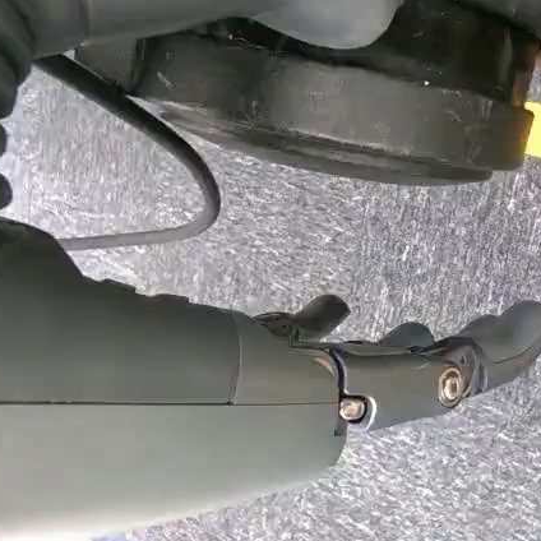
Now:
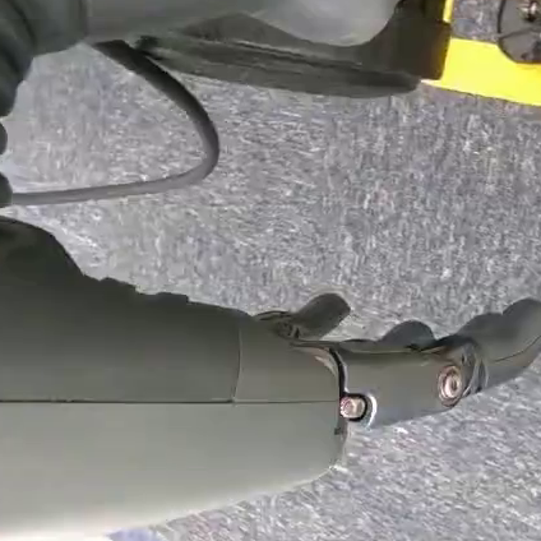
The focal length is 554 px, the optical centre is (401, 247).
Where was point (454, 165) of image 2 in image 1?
[497, 223]
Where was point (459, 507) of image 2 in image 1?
out of view
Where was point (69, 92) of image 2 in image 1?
[125, 129]
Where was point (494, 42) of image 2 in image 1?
out of view
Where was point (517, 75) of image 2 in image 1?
out of view
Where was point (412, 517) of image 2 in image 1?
out of view
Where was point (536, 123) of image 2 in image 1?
out of view
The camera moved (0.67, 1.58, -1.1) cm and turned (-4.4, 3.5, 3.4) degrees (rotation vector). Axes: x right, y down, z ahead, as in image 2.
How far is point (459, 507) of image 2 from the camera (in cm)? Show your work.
Same point in image 1: out of view, so can't triangulate
Estimated depth: about 81.8 cm
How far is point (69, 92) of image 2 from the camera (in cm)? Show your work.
Same point in image 1: (125, 129)
Lens distortion: small
Without the rotation = (125, 129) rotated by (4.4, -3.5, -3.4) degrees = (67, 98)
Disparity in y = 98 - 92 = 6 px, too small to triangulate
Estimated depth: about 99.9 cm
